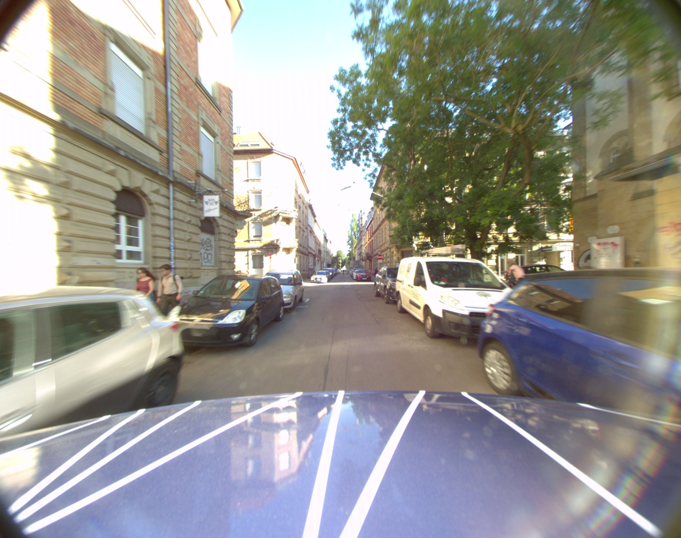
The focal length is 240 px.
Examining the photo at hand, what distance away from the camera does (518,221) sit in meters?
8.90

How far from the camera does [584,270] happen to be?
535 inches

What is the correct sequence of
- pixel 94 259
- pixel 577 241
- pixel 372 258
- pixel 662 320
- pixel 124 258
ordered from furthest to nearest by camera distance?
pixel 372 258 → pixel 577 241 → pixel 124 258 → pixel 94 259 → pixel 662 320

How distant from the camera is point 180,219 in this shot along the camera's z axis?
27.8ft

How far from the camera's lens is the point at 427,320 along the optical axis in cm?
527

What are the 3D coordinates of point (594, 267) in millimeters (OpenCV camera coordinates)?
(10549, -181, 9986)

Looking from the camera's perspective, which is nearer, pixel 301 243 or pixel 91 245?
pixel 91 245

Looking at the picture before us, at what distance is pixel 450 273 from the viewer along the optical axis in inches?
260

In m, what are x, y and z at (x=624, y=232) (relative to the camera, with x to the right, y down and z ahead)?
(10.87, -1.52, 9.19)

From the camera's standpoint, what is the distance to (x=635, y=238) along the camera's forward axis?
8.85 m

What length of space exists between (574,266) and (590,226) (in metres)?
2.39

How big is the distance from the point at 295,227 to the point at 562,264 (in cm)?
3015

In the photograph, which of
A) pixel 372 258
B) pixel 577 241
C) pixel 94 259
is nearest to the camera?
pixel 94 259

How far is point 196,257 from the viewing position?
30.7 feet

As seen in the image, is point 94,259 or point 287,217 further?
point 287,217

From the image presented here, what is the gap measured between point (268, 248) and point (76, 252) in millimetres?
21047

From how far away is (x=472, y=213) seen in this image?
394 inches

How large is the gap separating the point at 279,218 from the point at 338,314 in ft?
64.4

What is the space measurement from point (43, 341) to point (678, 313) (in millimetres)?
4161

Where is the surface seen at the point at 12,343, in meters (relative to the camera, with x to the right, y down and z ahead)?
(-2.12, 0.46, 1.54)

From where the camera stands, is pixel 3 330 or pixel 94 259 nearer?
pixel 3 330

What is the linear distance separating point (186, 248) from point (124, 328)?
24.6 ft

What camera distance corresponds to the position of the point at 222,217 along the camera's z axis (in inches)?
445
